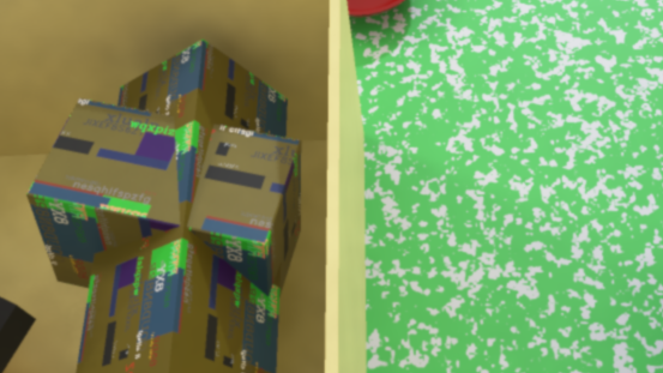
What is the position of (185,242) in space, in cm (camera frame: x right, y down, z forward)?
(-6.9, 2.7, 44.5)

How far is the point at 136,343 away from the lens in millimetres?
434

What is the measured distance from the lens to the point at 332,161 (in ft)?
1.382

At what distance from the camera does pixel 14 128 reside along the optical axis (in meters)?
0.619

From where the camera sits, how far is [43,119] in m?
0.609

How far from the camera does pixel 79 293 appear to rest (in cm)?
58.9

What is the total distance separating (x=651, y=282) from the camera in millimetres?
559

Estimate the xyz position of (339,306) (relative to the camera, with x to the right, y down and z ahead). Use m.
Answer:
(0.003, 0.049, 0.394)

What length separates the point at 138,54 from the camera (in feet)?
1.808

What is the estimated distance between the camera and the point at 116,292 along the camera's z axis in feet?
1.512
